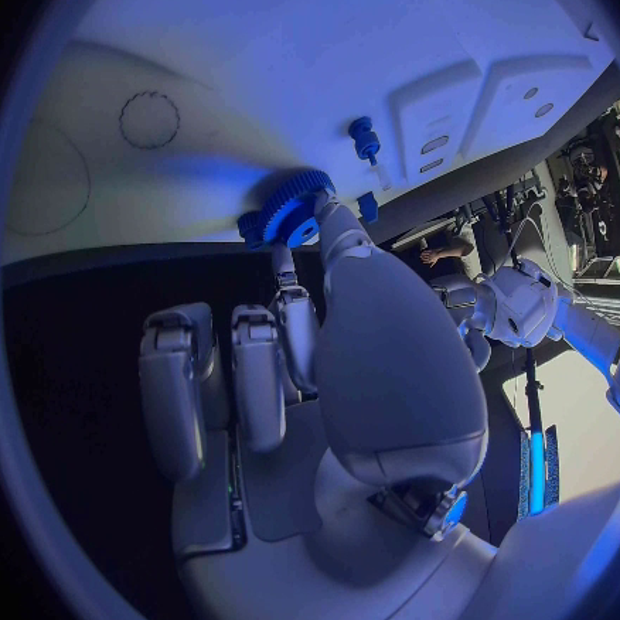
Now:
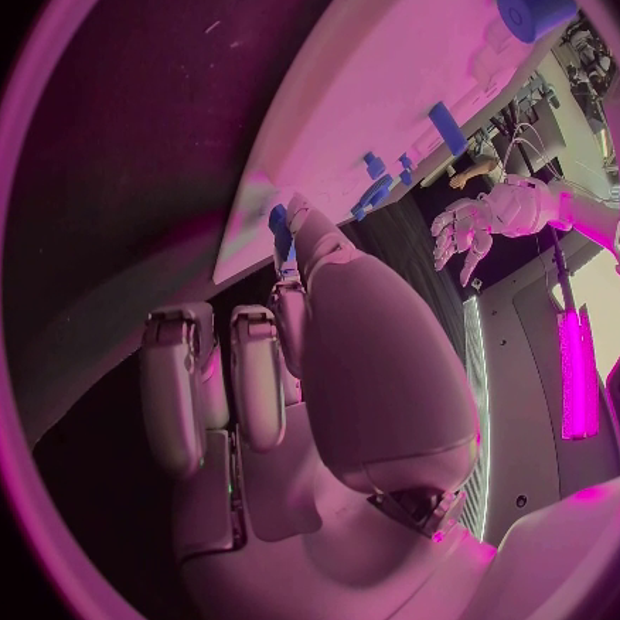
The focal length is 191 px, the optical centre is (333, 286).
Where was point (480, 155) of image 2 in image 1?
[457, 237]
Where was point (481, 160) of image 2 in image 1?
[456, 243]
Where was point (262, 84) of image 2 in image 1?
out of view
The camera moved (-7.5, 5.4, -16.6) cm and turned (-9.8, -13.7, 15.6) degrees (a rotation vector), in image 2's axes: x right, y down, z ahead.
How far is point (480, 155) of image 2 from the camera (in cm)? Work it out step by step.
Match in image 1: (457, 237)
Lens distortion: too large to triangulate
Depth by eye: about 114.9 cm
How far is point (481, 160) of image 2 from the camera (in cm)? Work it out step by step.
Match in image 1: (456, 243)
Lens distortion: too large to triangulate
Depth by eye: about 117.1 cm
